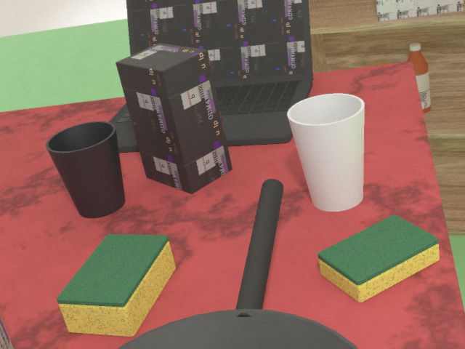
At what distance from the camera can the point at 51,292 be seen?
2.479ft

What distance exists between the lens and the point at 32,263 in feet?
2.672

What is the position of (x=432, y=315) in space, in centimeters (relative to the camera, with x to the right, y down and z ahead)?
(16.9, 11.8, 61.9)

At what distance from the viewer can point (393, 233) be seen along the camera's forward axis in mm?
692

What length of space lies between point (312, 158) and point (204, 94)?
0.174 meters

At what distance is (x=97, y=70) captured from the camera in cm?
425.7

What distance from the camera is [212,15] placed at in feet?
3.810

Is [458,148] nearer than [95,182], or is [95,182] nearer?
[95,182]

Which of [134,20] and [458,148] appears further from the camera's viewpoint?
[458,148]

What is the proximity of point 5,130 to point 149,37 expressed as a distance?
11.09 inches

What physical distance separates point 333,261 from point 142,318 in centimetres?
18.3

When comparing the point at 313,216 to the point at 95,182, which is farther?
the point at 95,182

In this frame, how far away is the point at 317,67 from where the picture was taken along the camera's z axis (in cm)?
222.7

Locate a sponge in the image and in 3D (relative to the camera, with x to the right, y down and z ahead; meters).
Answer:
[378, 257], at (0.132, 0.075, 0.661)

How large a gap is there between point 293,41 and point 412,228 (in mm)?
509

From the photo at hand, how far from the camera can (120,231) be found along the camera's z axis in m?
0.841

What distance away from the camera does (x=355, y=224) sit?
764 millimetres

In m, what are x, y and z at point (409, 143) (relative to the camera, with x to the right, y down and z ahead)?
(0.217, -0.038, 0.902)
